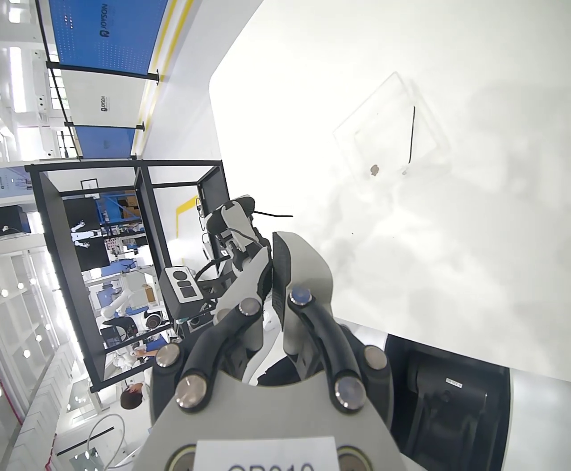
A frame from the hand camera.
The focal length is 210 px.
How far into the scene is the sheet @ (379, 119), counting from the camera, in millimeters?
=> 270 millimeters or so.
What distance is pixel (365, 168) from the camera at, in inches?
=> Close to 11.8 inches.
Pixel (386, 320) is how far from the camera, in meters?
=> It's about 0.326 meters away.
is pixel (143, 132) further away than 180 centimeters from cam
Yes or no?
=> yes
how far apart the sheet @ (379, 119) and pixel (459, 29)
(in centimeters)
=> It's about 11.6 centimeters.
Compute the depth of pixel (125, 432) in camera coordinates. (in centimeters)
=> It's about 343.6 centimeters away.
